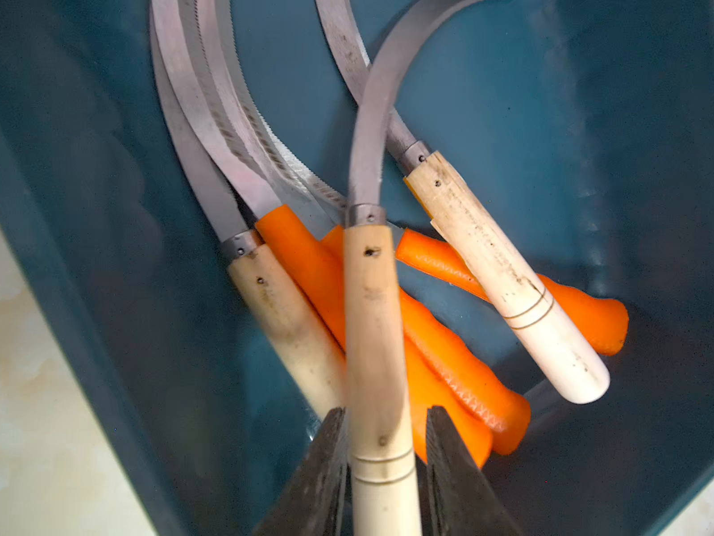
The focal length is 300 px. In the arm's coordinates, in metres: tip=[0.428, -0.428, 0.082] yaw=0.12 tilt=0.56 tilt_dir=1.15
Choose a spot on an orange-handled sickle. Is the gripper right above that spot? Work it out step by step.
Orange-handled sickle: at (313, 265)
Spot straight below the gripper: (383, 426)
Error right in the image ≈ -0.018 m
Error up in the image ≈ 0.048 m
Image right, in the arm's axes = (cos(yaw), sin(yaw)) = (cos(0.12), sin(0.12)) = (0.993, 0.120)
Image up, in the arm's axes = (-sin(yaw), cos(yaw)) = (-0.120, 0.993)
Move = error right × image right + error up × image up = -0.018 × (0.993, 0.120) + 0.048 × (-0.120, 0.993) = (-0.024, 0.046) m
New position = tip + move = (0.428, -0.428) + (-0.024, 0.046) = (0.404, -0.382) m
Distance to move = √((-0.024)² + 0.046²) = 0.052 m
Lined up (within 0.02 m)? 0.052 ≥ 0.02, so no
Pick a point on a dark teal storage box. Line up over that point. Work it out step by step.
Dark teal storage box: at (572, 101)
Spot straight below the gripper: (383, 426)
Error right in the image ≈ 0.135 m
Error up in the image ≈ 0.138 m
Image right, in the arm's axes = (cos(yaw), sin(yaw)) = (cos(0.12), sin(0.12)) = (0.993, 0.120)
Image up, in the arm's axes = (-sin(yaw), cos(yaw)) = (-0.120, 0.993)
Move = error right × image right + error up × image up = 0.135 × (0.993, 0.120) + 0.138 × (-0.120, 0.993) = (0.117, 0.153) m
New position = tip + move = (0.428, -0.428) + (0.117, 0.153) = (0.545, -0.275) m
Distance to move = √(0.117² + 0.153²) = 0.193 m
Lined up before moving (within 0.02 m)? 0.193 ≥ 0.02, so no
